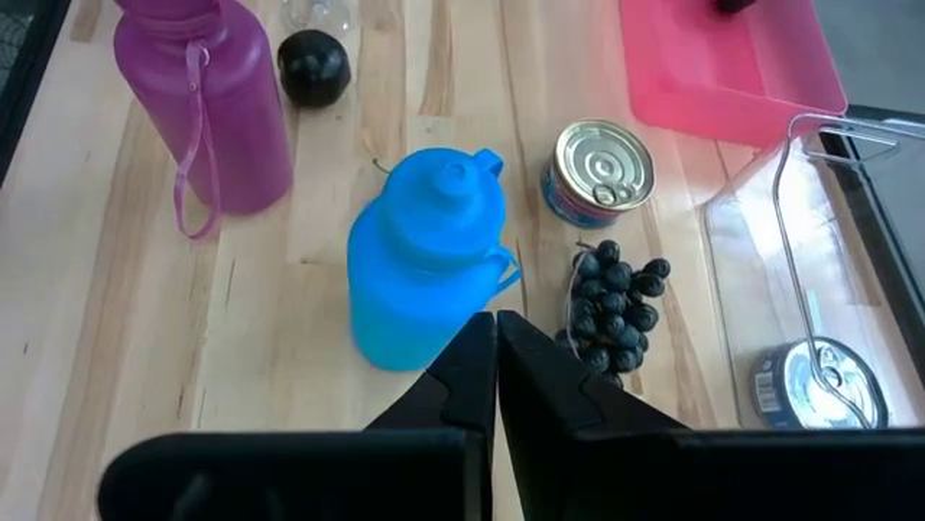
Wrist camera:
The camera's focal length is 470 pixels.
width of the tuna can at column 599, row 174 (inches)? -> 3.2 inches.
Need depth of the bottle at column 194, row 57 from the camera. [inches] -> 8.5 inches.
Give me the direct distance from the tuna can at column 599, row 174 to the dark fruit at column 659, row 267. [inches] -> 3.4 inches.
